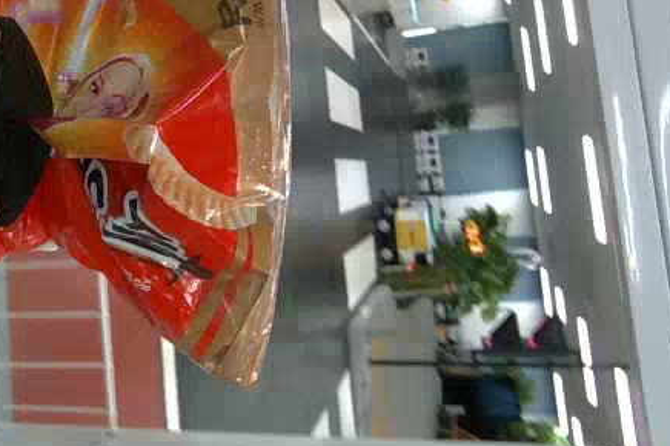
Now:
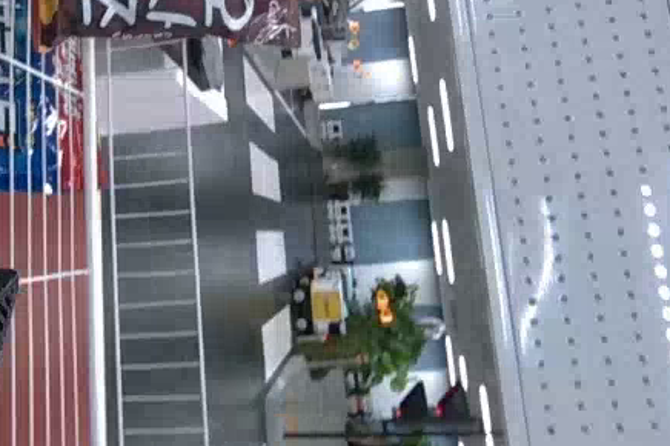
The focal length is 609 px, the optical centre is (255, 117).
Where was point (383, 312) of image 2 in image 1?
[473, 242]
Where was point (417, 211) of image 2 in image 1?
[509, 139]
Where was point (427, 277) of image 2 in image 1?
[521, 207]
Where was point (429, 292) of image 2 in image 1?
[523, 223]
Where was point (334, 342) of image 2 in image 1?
[420, 271]
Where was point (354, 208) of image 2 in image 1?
[442, 138]
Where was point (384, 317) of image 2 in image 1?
[475, 247]
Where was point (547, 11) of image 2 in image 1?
out of view
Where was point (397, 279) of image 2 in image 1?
[488, 209]
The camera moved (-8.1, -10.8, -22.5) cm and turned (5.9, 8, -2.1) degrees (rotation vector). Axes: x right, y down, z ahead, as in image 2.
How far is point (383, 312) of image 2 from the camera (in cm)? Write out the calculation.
Match in image 1: (473, 242)
Lens distortion: small
Corrected for the turn = (473, 242) rotated by (-5.9, -8, 2.1) degrees = (380, 309)
Disparity in x = 380 - 383 = -3 px, too small to triangulate
Depth: about 726.0 cm
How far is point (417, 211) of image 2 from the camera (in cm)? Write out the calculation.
Match in image 1: (509, 139)
Lens distortion: small
Corrected for the turn = (509, 139) rotated by (-5.9, -8, 2.1) degrees = (414, 207)
Disparity in y = 207 - 211 = -4 px, too small to triangulate
Depth: about 745.4 cm
